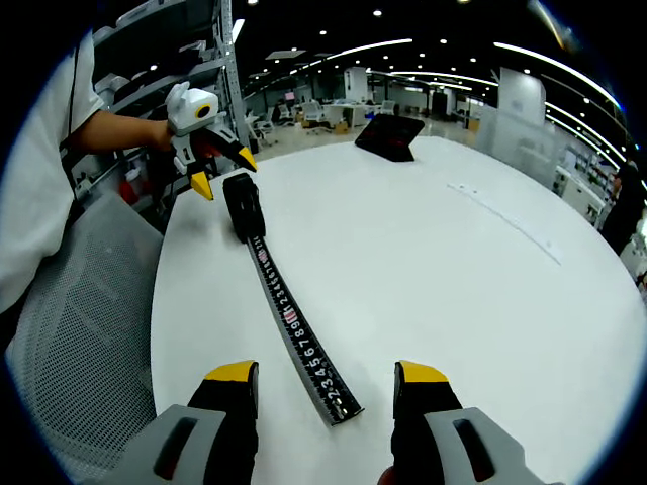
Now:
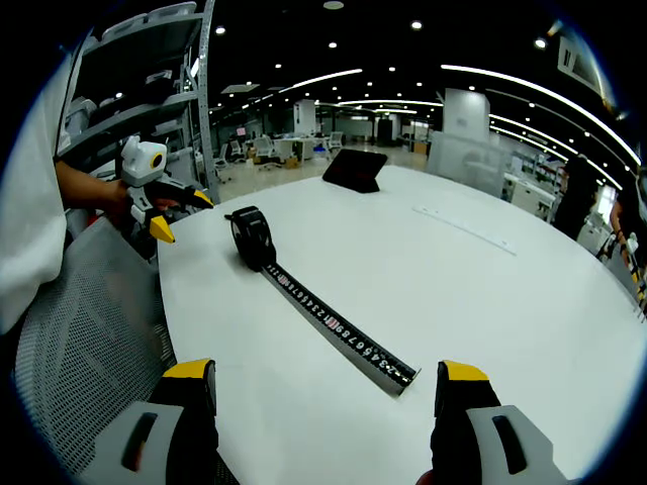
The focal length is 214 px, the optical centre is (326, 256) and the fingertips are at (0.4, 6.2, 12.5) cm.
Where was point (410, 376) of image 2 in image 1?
[352, 410]
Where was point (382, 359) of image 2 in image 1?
[328, 377]
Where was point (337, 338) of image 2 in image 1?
[288, 337]
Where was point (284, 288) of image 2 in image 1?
[260, 265]
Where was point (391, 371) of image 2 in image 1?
[333, 396]
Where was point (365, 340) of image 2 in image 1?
[317, 346]
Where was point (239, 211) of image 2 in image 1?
[233, 177]
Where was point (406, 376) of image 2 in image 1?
[348, 408]
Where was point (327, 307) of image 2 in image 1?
[290, 295]
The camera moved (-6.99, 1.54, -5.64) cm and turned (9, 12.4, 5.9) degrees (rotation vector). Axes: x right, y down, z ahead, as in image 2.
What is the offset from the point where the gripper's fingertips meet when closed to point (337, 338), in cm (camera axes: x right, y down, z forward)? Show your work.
In image 1: (288, 337)
Lens distortion: small
With the camera's turn undone = (288, 337) rotated by (-9, -12.4, -5.9) degrees = (244, 392)
Disparity in x = 244 − 337 = -93 px
Pixels from centre = 244 − 326 = -82 px
Depth = (focal length × move right − pixels from centre × move ahead) ÷ disparity = (214 × (-6.99) − (-82) × (-5.64)) ÷ (-93) = (-1495.86 − 462.48) ÷ (-93) = -1958.34 ÷ (-93) = 21.1 cm
Right of the camera ≈ 1.1 cm
Down from the camera ≈ 8.6 cm
From the fingertips = (right, down, depth) − fingertips = (1.1, 8.6, 21.1) − (0.4, 6.2, 12.5) = (0.7, 2.4, 8.6) cm
Between the fingers? no
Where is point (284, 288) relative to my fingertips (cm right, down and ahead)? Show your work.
In image 1: (260, 265)
Lens distortion: small
With the camera's turn undone = (260, 265) rotated by (-9, -12.4, -5.9) degrees = (206, 312)
Disparity in x = 206 − 284 = -78 px
Pixels from centre = 206 − 326 = -120 px
Depth = (focal length × move right − pixels from centre × move ahead) ÷ disparity = (214 × (-6.99) − (-120) × (-5.64)) ÷ (-78) = (-1495.86 − 676.8) ÷ (-78) = -2172.66 ÷ (-78) = 27.9 cm
Right of the camera ≈ -5.6 cm
Down from the camera ≈ 4.3 cm
From the fingertips = (right, down, depth) − fingertips = (-5.6, 4.3, 27.9) − (0.4, 6.2, 12.5) = (-6.0, -1.9, 15.4) cm
Between the fingers? no
